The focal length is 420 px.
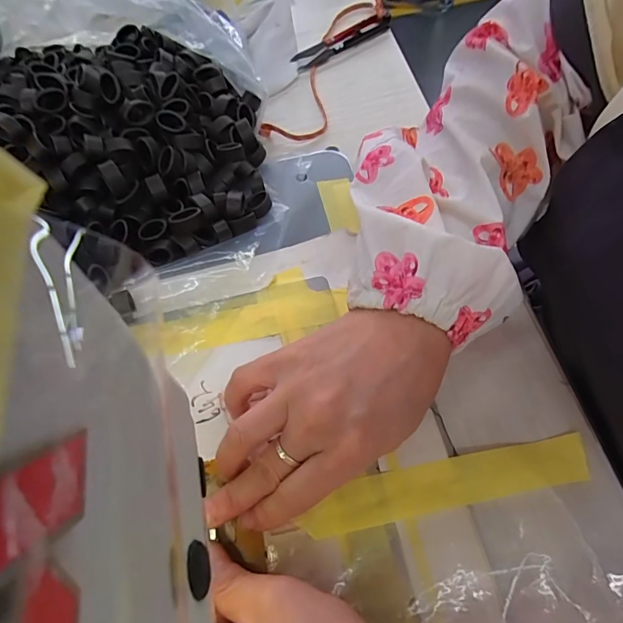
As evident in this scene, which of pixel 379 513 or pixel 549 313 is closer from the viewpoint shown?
pixel 379 513

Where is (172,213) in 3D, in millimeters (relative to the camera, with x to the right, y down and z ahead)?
(-92, -64, 288)

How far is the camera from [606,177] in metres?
0.183

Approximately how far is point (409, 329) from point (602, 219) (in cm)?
9.9

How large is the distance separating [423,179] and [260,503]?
0.593 feet

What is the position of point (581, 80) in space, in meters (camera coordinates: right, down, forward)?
(0.143, -0.121, 0.222)

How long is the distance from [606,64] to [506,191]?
7.0 centimetres

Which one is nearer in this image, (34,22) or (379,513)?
(379,513)

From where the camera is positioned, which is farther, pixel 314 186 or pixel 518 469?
pixel 314 186

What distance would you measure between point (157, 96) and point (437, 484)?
0.317 metres

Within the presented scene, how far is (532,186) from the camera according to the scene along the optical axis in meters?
0.232

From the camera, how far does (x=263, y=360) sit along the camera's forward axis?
20.8 centimetres

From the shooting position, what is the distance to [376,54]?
1.331 ft

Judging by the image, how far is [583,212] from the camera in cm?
19.3

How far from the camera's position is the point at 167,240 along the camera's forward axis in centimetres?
28.3

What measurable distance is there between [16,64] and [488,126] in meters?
0.435

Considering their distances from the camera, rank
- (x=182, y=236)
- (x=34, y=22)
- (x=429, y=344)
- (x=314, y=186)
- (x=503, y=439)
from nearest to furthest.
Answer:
(x=429, y=344)
(x=503, y=439)
(x=182, y=236)
(x=314, y=186)
(x=34, y=22)

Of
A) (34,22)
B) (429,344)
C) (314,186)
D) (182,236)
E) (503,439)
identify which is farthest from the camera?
(34,22)

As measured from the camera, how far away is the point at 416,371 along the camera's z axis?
0.185m

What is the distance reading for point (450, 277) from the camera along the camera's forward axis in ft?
0.599

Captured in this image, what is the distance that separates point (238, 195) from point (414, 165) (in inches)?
5.00

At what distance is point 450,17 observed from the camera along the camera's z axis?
2049 millimetres

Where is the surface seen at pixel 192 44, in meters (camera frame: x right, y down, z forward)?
(-0.096, -0.216, 0.364)
